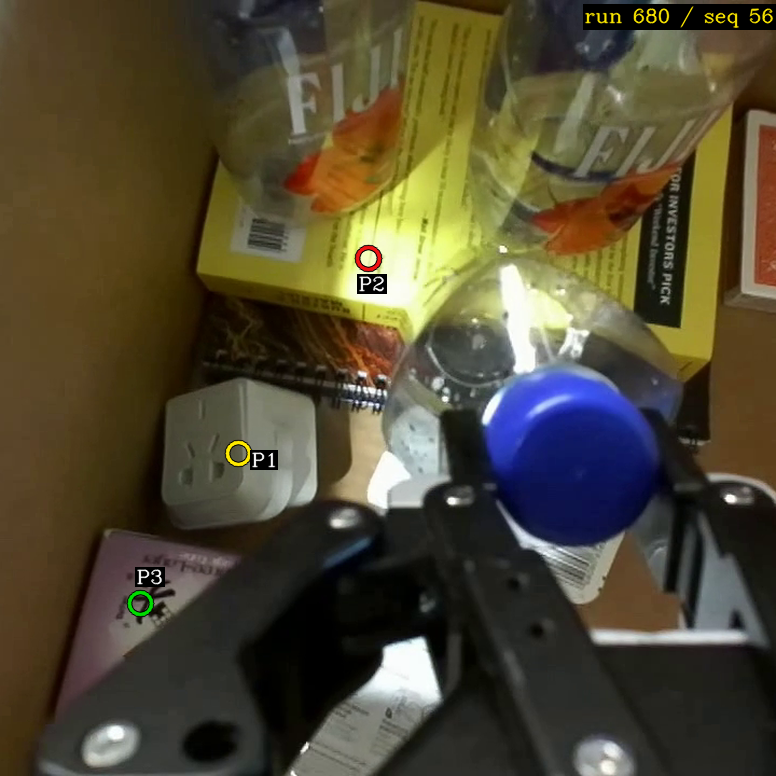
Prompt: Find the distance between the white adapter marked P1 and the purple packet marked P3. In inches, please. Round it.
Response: About 2 inches apart.

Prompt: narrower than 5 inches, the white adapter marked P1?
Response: yes

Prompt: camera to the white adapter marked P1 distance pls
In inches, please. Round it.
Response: The camera is 11 inches from the white adapter marked P1.

